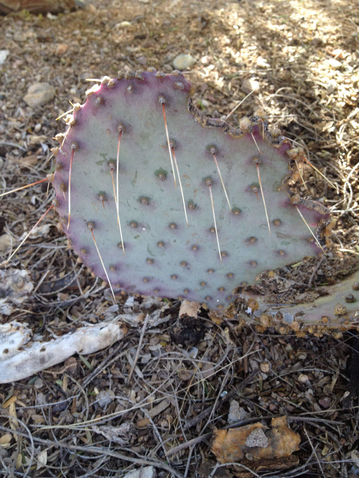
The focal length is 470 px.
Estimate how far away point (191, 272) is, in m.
0.24
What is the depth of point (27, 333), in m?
0.26
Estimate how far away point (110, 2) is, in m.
0.44
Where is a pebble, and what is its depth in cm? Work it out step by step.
Position in the image: (39, 94)
Endpoints: (24, 101), (53, 88)
Span in pixels = √((53 − 24)² + (101 − 88)²) = 32 px
Real span ≈ 2.4 cm
Depth = focal length × real span ÷ span in pixels = 470 × 2.4 ÷ 32 = 35.2 cm
